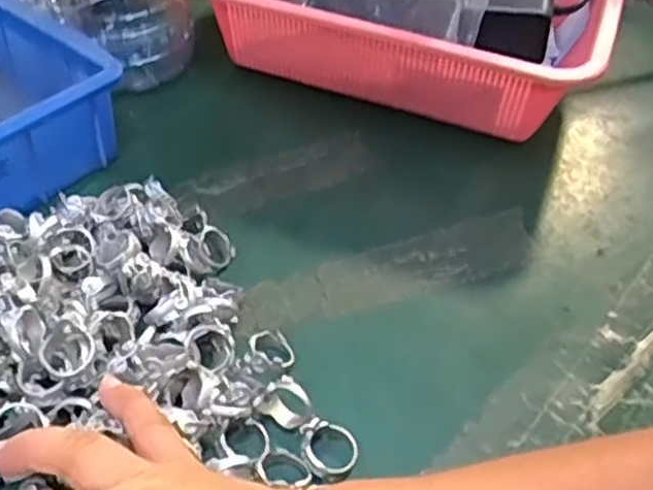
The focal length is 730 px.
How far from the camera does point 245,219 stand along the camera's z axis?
45.6 cm

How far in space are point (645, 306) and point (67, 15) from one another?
460 mm

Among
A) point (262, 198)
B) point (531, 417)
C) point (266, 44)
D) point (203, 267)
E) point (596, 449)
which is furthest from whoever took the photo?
point (266, 44)

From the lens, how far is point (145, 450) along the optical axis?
290mm

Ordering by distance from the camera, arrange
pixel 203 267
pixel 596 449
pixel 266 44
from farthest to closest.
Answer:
pixel 266 44, pixel 203 267, pixel 596 449

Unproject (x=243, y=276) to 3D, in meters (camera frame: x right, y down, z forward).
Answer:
(-0.048, 0.019, 0.427)

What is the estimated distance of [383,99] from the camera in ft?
1.735

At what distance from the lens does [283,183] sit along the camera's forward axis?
1.581 feet

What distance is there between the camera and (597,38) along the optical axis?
0.480m

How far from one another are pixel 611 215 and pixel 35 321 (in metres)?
0.358

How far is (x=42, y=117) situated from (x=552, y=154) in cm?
35.2

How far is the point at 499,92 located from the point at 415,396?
215mm

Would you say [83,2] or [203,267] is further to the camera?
[83,2]

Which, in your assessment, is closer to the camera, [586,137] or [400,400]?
[400,400]

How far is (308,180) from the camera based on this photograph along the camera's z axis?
1.592ft

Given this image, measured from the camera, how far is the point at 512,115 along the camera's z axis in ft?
1.631

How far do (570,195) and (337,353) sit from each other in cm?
21.0

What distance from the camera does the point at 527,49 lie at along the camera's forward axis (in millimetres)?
560

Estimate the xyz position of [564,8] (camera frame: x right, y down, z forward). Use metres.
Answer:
(0.190, -0.189, 0.582)

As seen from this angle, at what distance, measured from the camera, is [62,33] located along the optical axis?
0.459 m

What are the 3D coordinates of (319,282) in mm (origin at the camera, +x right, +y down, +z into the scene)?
(-4, 21, 425)

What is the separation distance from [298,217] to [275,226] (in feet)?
0.055
